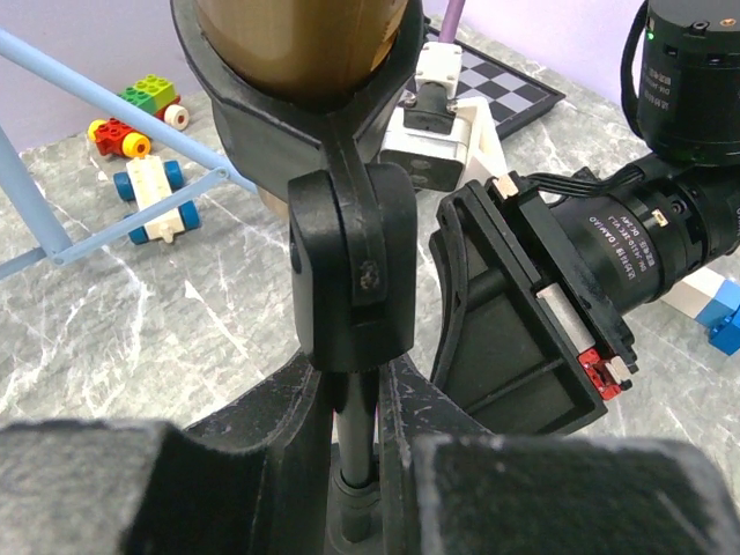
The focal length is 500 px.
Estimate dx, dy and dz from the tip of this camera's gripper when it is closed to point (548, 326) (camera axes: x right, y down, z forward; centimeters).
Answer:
(6.8, 0.0, 3.2)

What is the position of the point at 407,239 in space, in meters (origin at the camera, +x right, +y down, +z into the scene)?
(0.006, -0.006, 0.082)

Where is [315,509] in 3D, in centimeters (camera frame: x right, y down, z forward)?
(-1.0, 4.3, 9.2)

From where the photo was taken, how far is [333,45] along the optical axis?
0.243 feet

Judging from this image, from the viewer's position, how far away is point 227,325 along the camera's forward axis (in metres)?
0.417

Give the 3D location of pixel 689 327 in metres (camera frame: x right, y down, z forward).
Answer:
(0.287, 0.045, 0.437)

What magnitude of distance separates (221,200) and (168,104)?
6.04 inches

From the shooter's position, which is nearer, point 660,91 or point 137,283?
point 660,91

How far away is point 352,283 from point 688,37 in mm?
154

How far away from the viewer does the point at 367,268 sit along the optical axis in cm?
7.9

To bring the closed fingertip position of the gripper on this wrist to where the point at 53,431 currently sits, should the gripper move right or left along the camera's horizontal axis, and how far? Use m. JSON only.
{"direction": "left", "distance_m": 0.019}

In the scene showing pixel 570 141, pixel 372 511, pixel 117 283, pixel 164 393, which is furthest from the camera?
pixel 570 141

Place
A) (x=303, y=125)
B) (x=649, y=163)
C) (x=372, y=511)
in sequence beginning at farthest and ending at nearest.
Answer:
(x=649, y=163)
(x=372, y=511)
(x=303, y=125)

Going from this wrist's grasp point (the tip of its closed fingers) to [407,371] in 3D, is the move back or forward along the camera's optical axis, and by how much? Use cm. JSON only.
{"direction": "back", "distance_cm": 4.3}

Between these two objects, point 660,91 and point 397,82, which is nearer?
point 397,82

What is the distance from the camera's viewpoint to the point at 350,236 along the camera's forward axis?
0.076 metres

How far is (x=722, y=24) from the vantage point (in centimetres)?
15.2

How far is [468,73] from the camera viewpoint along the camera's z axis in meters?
0.665

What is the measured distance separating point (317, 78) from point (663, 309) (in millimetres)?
466

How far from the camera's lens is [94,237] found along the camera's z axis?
377 mm

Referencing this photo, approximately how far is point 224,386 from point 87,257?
194 millimetres

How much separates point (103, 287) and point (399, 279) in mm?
425

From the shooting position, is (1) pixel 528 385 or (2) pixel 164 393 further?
(2) pixel 164 393

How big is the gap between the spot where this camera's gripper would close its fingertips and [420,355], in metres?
0.264

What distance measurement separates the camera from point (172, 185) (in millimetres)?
512

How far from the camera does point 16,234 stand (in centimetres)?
47.1

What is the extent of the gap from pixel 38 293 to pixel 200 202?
0.538 feet
